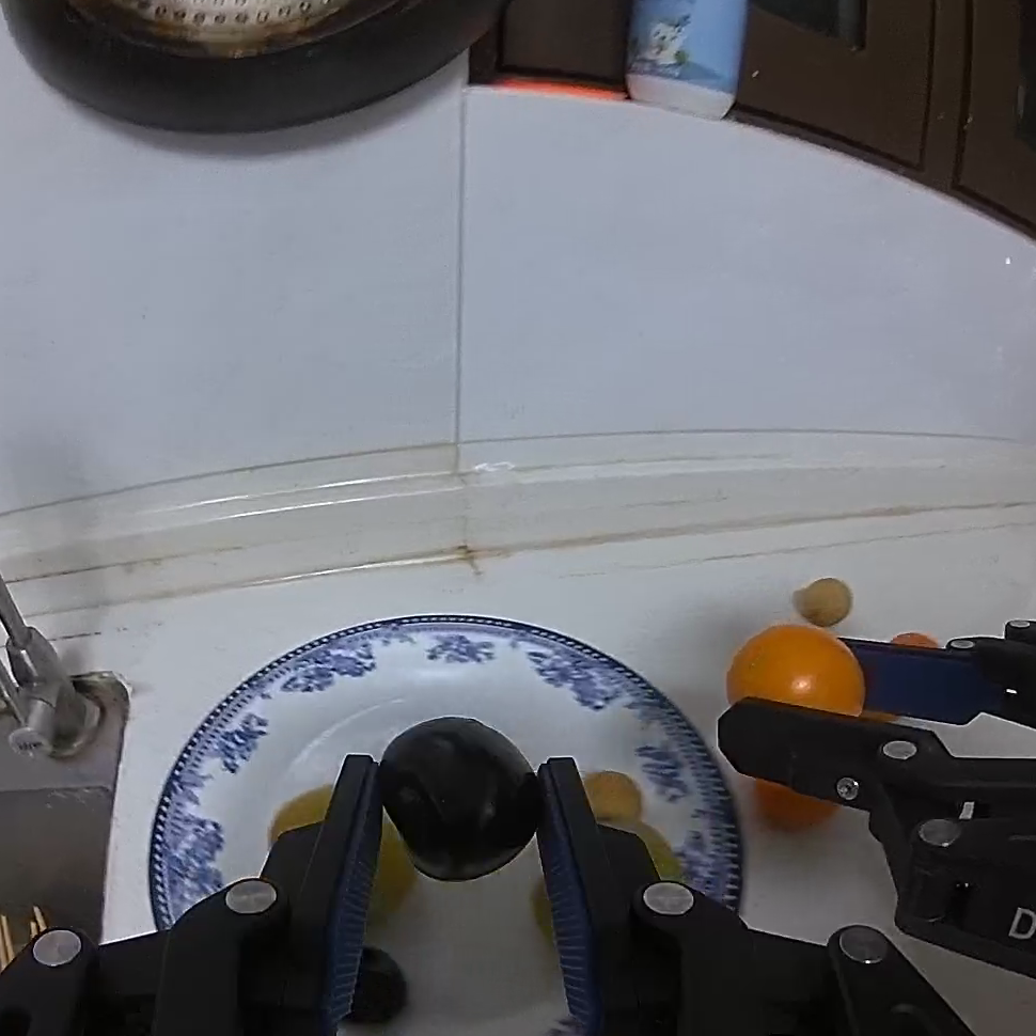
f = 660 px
Question: In the camera image, is it false that the orange at (806, 666) isn't on the dark round fruit at (456, 787)'s left?
Answer: No.

Question: Of the two sideways gaps around the orange at (806, 666), is the gap to the left border the smaller one?
Answer: No.

